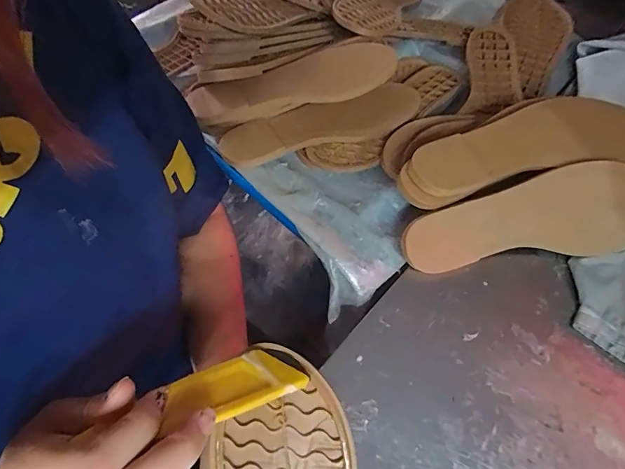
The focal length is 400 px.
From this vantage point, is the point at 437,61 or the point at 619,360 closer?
the point at 619,360

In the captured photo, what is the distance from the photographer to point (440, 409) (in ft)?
1.097

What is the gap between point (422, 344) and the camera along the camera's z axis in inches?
14.18

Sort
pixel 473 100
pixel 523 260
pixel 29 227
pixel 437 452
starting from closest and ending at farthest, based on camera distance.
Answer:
pixel 29 227 → pixel 437 452 → pixel 523 260 → pixel 473 100

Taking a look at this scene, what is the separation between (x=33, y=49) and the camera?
191 mm

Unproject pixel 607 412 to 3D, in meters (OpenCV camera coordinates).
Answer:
(0.236, 0.143, 0.338)

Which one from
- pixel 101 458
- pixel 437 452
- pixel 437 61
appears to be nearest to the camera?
pixel 101 458

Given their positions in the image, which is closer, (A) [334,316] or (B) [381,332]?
(B) [381,332]

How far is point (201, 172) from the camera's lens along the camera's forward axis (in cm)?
35.6

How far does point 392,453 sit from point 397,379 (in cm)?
5.7

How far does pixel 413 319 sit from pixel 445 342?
3.3cm

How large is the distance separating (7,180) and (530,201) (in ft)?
1.339

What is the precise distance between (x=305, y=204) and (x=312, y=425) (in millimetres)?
225

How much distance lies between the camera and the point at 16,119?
0.612ft

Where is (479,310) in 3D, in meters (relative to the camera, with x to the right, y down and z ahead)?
(0.152, 0.070, 0.377)

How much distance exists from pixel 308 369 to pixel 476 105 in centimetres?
38.7

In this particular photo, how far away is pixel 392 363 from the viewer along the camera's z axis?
350 millimetres

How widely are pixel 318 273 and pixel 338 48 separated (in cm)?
36.2

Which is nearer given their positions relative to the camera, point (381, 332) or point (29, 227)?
point (29, 227)

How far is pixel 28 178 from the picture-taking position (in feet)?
0.620

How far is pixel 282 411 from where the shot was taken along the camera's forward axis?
0.814ft

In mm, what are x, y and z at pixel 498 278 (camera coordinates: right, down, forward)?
(177, 43, 395)

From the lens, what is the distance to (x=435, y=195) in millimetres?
373
